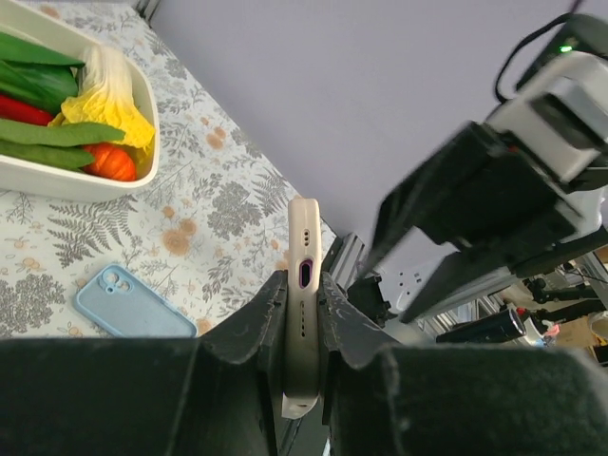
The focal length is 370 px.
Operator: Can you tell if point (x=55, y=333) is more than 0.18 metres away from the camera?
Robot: yes
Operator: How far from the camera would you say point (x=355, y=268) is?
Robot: about 0.900 metres
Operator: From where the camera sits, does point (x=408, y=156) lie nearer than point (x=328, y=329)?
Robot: no
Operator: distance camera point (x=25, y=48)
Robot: about 0.458 metres
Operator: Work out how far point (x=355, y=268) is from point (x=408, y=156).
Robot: about 0.289 metres
